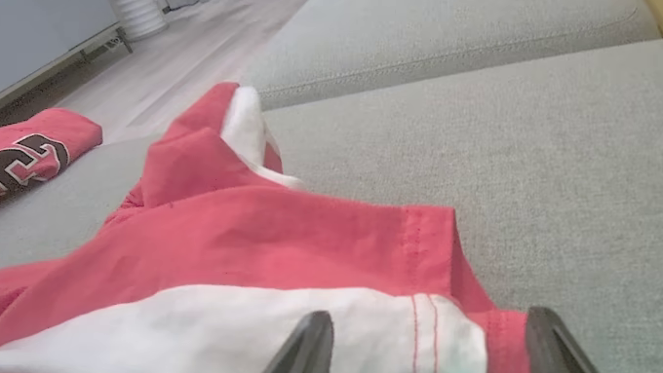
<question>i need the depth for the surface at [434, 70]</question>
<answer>596 mm</answer>
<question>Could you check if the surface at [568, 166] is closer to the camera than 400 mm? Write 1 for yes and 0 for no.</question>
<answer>1</answer>
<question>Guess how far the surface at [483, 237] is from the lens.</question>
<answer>210 mm</answer>
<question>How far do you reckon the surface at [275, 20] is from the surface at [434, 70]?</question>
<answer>2382 mm</answer>
